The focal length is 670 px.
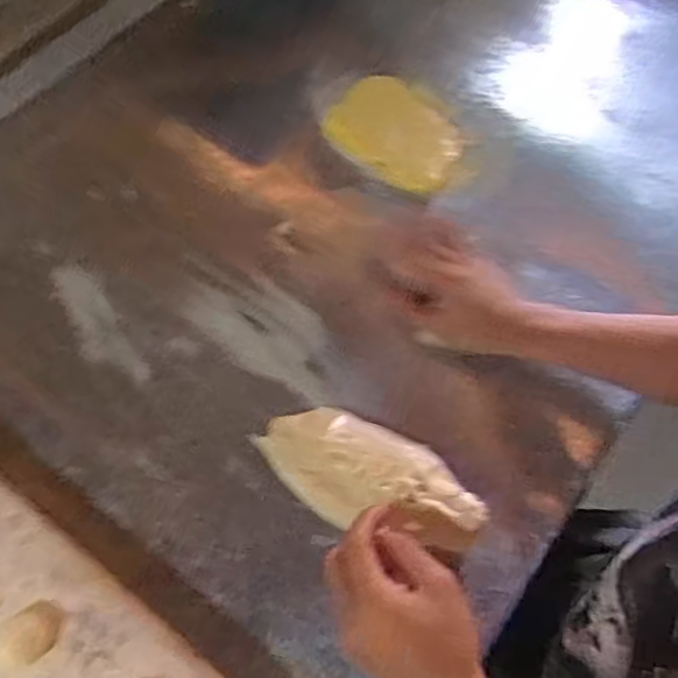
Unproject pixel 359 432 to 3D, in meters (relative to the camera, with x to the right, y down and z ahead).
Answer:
(0.017, 0.077, 0.552)

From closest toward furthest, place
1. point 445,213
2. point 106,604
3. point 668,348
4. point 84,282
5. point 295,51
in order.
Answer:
point 106,604 → point 668,348 → point 84,282 → point 445,213 → point 295,51

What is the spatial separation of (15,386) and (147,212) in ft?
0.635

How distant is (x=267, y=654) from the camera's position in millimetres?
493

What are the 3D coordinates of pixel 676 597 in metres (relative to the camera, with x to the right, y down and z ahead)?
(0.179, 0.137, 0.354)

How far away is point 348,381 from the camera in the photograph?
581 mm

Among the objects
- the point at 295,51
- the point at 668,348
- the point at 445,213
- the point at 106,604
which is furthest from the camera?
the point at 295,51

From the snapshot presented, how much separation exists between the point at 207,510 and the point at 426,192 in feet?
1.193

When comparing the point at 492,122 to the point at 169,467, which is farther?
the point at 492,122

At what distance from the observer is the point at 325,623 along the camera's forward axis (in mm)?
502

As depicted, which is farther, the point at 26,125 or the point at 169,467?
the point at 26,125

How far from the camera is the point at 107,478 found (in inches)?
20.71

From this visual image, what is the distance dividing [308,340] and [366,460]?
12.1 cm

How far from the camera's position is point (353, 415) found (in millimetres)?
564

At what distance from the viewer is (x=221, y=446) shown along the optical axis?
0.552 m

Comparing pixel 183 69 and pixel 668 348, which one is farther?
pixel 183 69

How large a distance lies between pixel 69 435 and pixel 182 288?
0.155m

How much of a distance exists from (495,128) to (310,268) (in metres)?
0.265

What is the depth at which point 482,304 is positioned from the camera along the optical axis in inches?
22.59

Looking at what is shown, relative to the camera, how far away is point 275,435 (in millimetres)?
547

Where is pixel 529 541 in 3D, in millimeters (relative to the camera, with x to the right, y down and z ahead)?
(153, 163, 538)

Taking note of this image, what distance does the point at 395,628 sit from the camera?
0.415m

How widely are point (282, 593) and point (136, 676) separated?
4.57 inches
